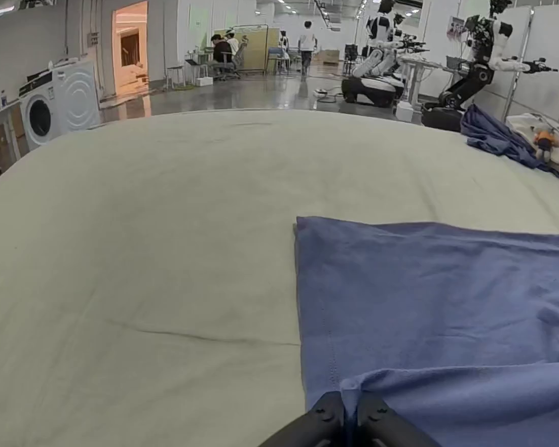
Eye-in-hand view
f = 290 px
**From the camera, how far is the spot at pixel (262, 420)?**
132 mm.

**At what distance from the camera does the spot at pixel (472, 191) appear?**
386 mm.

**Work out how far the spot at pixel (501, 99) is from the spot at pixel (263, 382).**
3880 mm.

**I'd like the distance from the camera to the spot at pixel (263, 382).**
153 mm.

